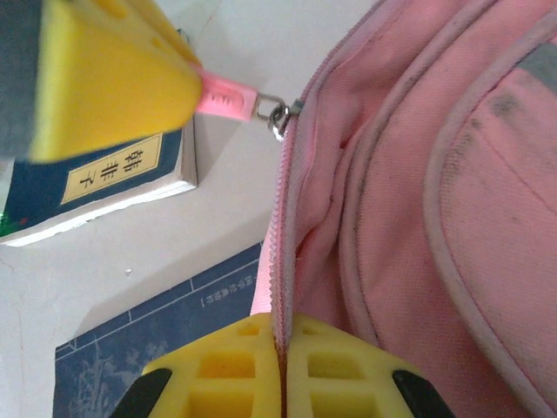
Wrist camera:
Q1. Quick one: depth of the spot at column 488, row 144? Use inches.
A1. 4.7 inches

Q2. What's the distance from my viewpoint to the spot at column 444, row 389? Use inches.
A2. 4.2 inches

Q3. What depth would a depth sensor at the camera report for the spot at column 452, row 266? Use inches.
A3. 4.4 inches

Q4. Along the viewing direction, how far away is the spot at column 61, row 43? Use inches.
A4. 2.4 inches

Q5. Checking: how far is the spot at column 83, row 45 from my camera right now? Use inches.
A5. 2.5 inches

